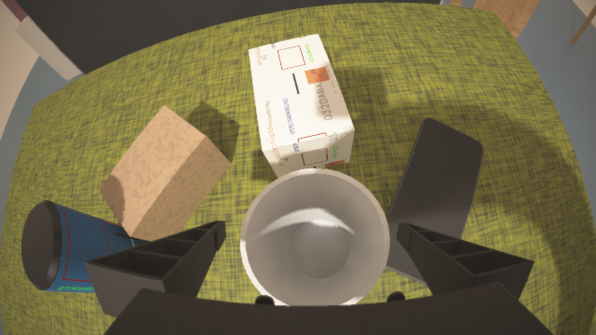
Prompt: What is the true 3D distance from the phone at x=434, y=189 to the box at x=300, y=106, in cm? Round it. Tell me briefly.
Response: ~14cm

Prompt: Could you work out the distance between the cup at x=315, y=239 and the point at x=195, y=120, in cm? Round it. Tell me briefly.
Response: roughly 18cm

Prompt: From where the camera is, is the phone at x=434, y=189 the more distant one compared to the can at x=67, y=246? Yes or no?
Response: yes

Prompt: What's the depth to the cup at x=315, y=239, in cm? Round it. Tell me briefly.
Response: 21cm.

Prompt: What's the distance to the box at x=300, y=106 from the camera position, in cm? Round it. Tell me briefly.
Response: Looks like 19cm.

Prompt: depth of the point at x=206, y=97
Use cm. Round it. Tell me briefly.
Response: 28cm from the camera.

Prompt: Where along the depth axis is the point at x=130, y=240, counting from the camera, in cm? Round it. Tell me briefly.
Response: It's about 19cm away.

